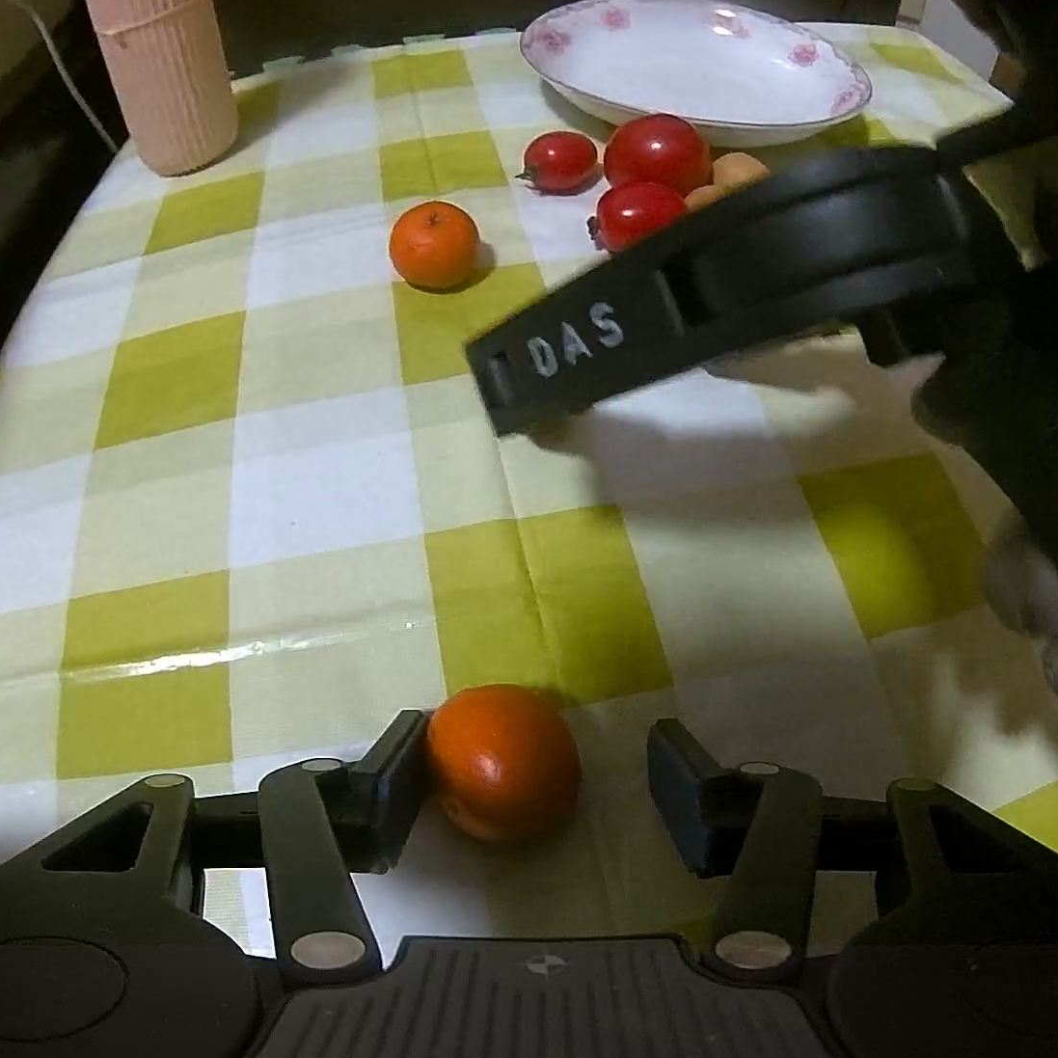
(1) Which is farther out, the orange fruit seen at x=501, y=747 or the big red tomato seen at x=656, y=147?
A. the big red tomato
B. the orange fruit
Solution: A
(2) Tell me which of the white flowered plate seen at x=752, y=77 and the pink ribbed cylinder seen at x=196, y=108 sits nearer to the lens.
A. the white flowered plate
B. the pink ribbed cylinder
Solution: B
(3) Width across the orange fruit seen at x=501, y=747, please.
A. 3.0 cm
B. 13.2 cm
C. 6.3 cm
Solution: A
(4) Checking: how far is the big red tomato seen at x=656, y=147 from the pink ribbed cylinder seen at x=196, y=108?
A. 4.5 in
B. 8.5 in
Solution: B
